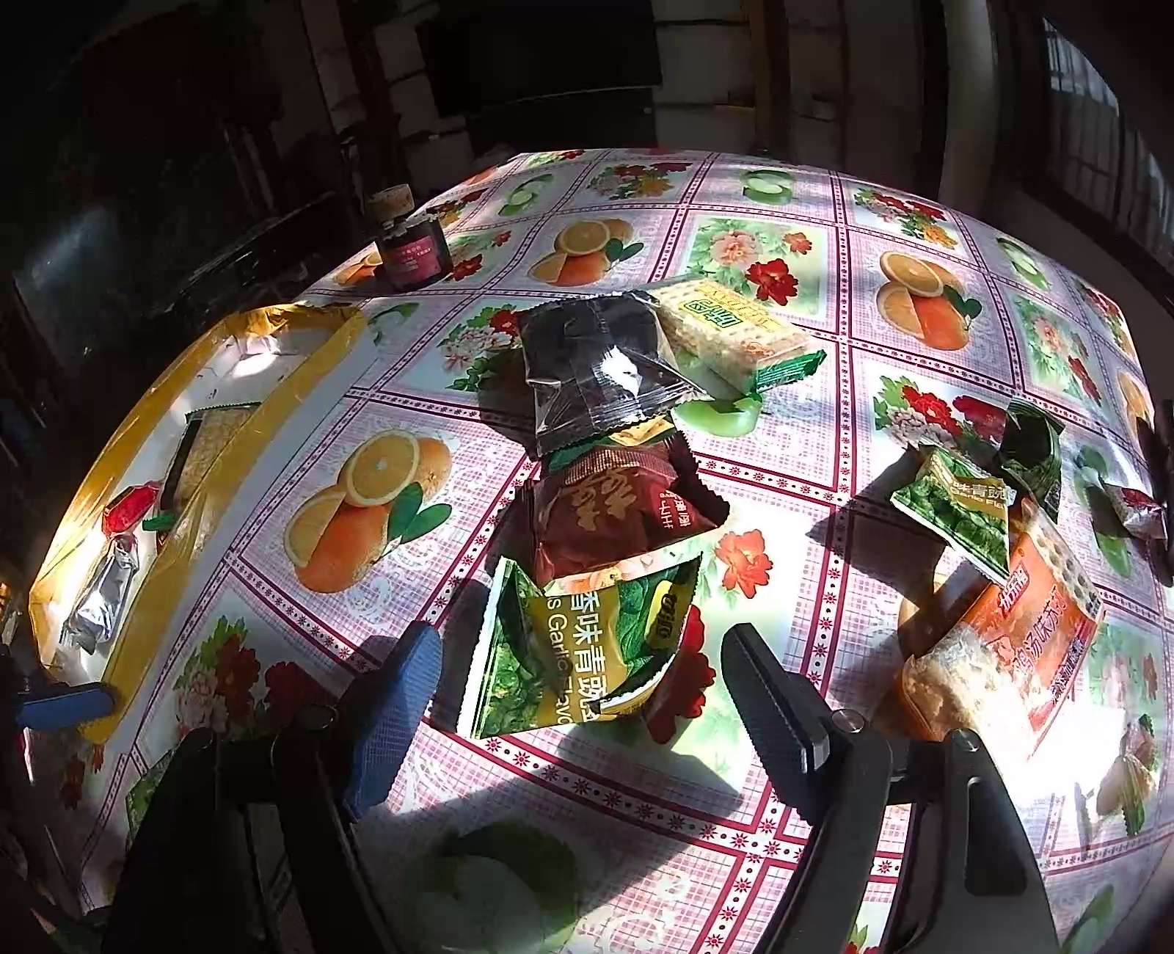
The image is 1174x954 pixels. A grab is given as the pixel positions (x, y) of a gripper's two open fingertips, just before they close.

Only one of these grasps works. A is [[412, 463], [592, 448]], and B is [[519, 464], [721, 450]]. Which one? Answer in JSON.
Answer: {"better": "B", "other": "finger_hits_object"}

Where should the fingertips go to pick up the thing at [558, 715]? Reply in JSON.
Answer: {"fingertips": [[515, 415], [725, 416]]}

